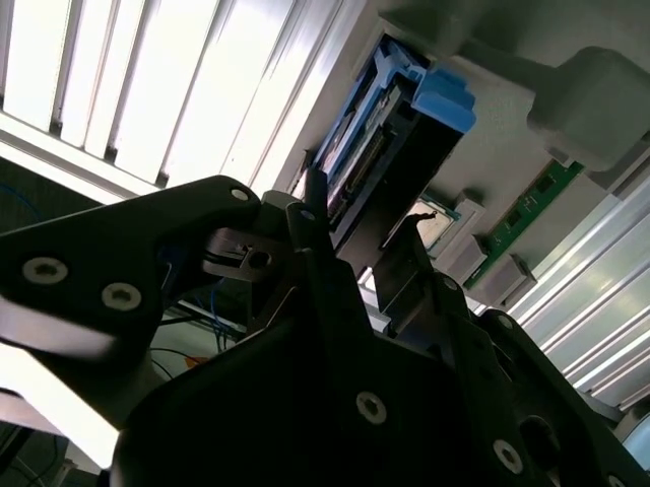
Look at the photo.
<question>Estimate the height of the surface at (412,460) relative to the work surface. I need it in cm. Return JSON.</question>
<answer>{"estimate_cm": 23.1}</answer>
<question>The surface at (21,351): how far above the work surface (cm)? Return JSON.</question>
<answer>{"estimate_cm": 22.7}</answer>
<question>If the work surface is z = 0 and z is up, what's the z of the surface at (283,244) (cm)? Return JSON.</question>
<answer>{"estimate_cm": 17.7}</answer>
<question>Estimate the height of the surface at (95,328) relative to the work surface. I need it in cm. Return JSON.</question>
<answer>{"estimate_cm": 22.6}</answer>
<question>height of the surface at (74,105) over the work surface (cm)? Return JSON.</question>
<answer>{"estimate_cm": 0.0}</answer>
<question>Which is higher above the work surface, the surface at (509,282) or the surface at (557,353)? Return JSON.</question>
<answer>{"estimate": "surface at (509,282)"}</answer>
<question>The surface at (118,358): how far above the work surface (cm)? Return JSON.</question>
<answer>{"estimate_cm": 22.6}</answer>
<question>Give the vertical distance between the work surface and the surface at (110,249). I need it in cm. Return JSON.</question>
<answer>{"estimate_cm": 20.9}</answer>
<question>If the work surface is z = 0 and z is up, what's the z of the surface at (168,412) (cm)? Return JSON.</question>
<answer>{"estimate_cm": 23.3}</answer>
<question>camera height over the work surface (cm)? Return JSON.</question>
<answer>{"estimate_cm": 26.7}</answer>
